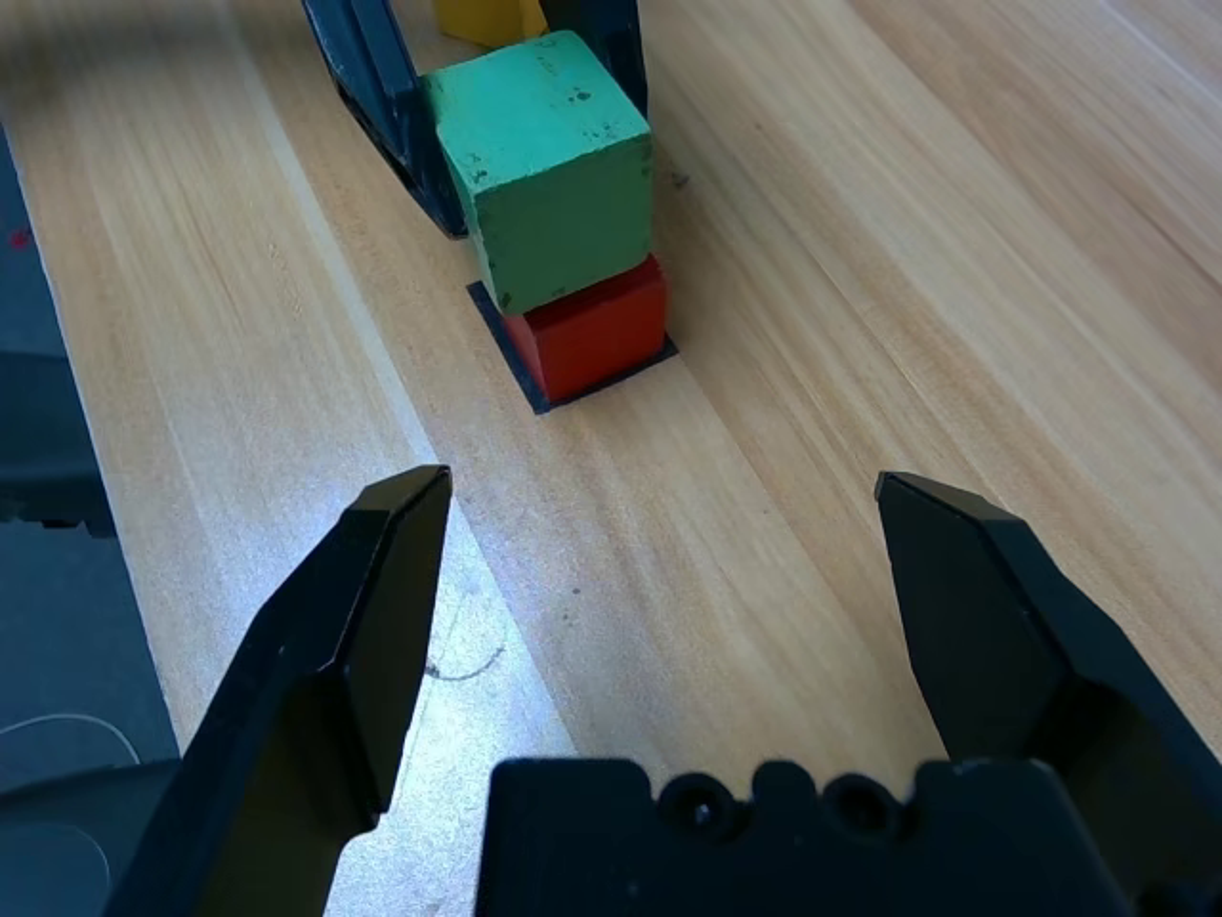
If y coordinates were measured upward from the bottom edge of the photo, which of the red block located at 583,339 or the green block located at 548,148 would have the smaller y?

The red block.

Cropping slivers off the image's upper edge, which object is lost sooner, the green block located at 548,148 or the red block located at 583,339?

The green block.

